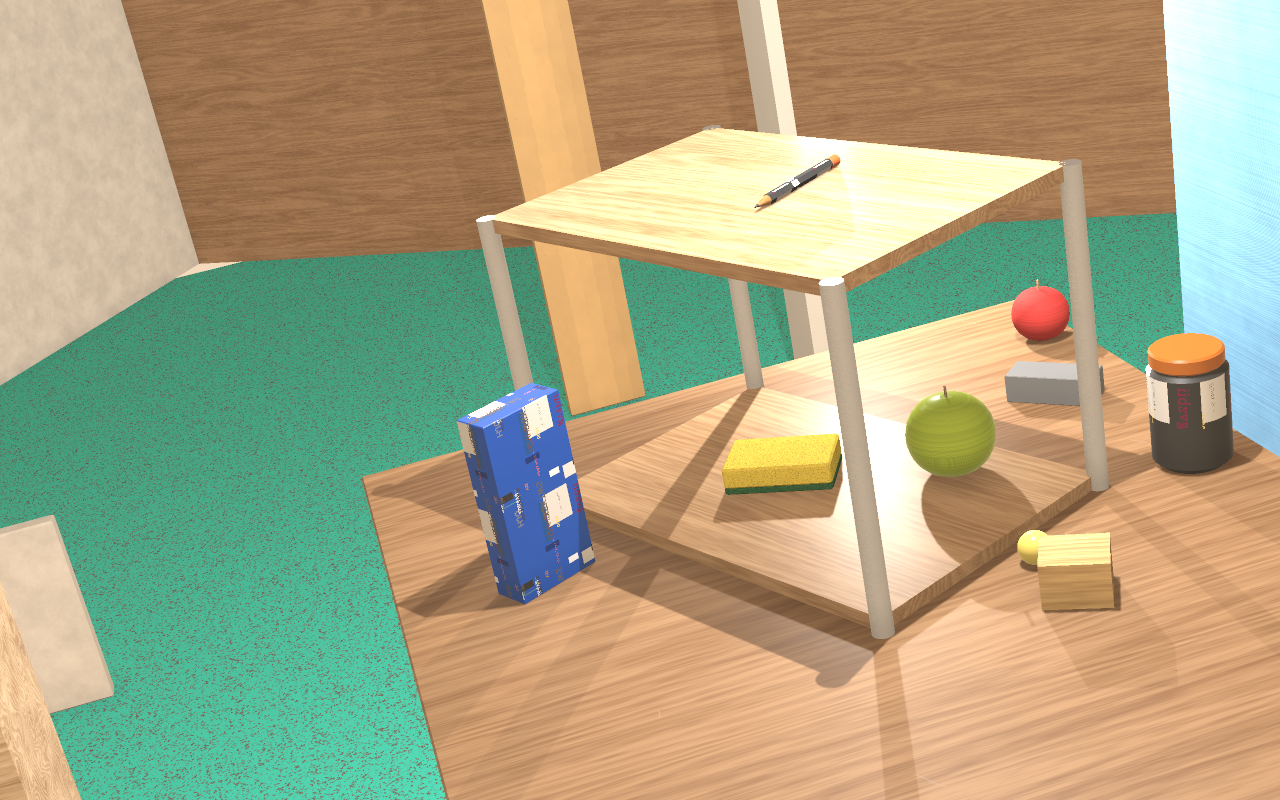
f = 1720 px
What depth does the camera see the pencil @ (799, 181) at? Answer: 1.49m, roughly.
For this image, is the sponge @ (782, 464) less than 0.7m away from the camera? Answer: Nope.
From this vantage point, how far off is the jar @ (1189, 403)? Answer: Its depth is about 1.50m.
